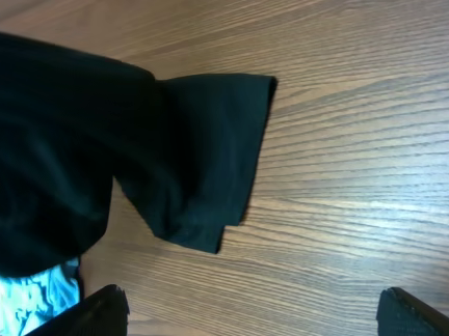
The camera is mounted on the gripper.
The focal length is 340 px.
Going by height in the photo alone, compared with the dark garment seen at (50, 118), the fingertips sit lower.
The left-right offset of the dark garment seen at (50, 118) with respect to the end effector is 17.0 cm to the left.
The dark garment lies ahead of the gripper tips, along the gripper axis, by 20.3 cm.
